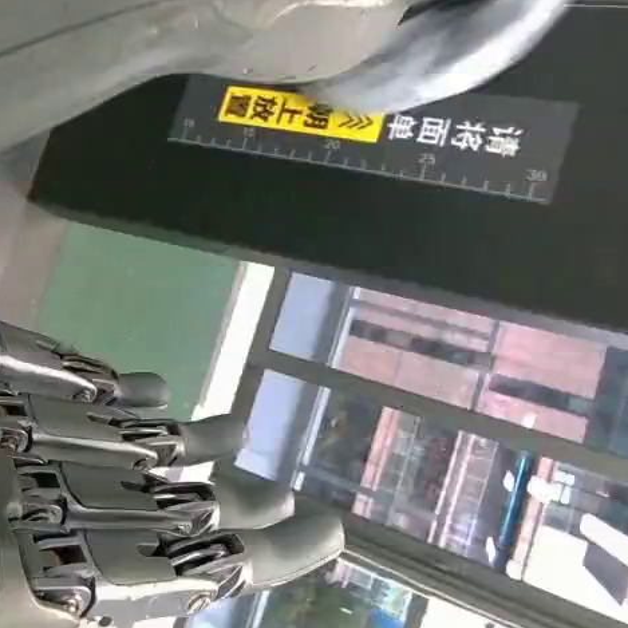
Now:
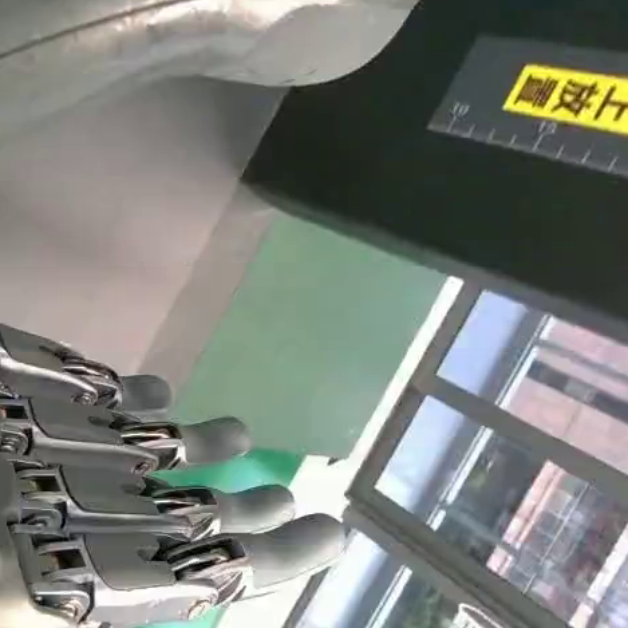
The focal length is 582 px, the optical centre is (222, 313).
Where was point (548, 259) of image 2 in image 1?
[262, 228]
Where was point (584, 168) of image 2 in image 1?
[275, 159]
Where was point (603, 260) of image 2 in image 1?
[296, 223]
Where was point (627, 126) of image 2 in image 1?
[297, 126]
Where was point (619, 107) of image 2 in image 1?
[290, 113]
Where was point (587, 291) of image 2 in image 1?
[289, 247]
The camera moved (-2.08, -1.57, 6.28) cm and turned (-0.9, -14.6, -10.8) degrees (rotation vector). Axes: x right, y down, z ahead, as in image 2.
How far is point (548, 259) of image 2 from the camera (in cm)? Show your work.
Match in image 1: (262, 228)
Lens distortion: small
With the camera's turn undone = (262, 228) rotated by (0.9, 14.6, 10.8) degrees = (434, 238)
Disparity in x = 434 - 548 = -114 px
Pixels from centre = 434 - 222 = 212 px
Depth = (focal length * move right - pixels from centre * move ahead) / disparity = (582 * (-2.08) - 212 * 6.28) / (-114) = (-1210.56 - 1331.36) / (-114) = -2541.92 / (-114) = 22.3 cm
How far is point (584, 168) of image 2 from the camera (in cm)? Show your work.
Match in image 1: (275, 159)
Lens distortion: small
With the camera's turn undone = (275, 159) rotated by (0.9, 14.6, 10.8) degrees = (463, 167)
Disparity in x = 463 - 584 = -121 px
Pixels from centre = 463 - 222 = 241 px
Depth = (focal length * move right - pixels from centre * move ahead) / disparity = (582 * (-2.08) - 241 * 6.28) / (-121) = (-1210.56 - 1513.48) / (-121) = -2724.04 / (-121) = 22.5 cm
